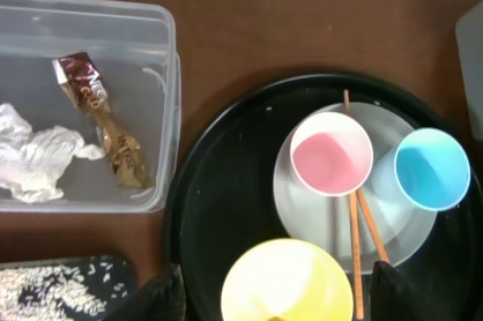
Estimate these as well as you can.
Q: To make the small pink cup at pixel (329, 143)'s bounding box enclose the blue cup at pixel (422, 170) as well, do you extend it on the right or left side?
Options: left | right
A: right
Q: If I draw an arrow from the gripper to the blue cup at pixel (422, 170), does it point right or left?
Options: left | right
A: right
